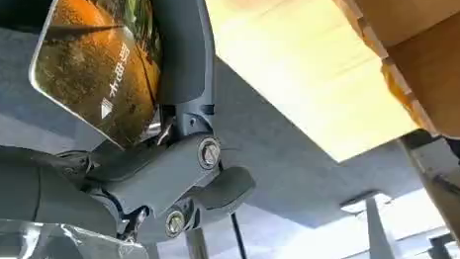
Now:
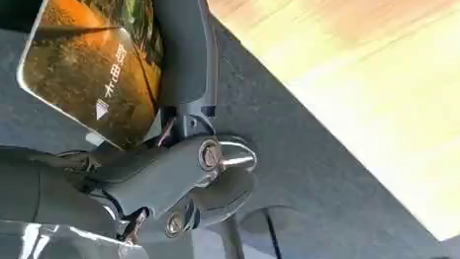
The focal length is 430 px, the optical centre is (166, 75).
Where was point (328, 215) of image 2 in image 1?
[273, 155]
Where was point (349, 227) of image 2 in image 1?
[291, 166]
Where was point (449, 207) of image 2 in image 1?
[342, 134]
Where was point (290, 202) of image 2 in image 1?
[237, 144]
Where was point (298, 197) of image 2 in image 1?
[245, 139]
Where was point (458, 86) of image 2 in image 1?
[335, 38]
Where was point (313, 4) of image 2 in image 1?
out of view
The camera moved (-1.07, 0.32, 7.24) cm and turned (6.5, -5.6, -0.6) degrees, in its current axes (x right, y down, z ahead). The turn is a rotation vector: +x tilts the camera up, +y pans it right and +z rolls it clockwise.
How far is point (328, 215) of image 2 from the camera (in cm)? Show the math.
In image 1: (273, 155)
Lens distortion: small
Corrected for the turn = (273, 155) rotated by (-6.5, 5.6, 0.6) degrees = (322, 212)
Disparity in x = 322 - 328 = -6 px, too small to triangulate
Depth ≈ 216.2 cm
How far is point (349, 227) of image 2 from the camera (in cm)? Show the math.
In image 1: (291, 166)
Lens distortion: small
Corrected for the turn = (291, 166) rotated by (-6.5, 5.6, 0.6) degrees = (342, 224)
Disparity in x = 342 - 349 = -7 px, too small to triangulate
Depth ≈ 229.8 cm
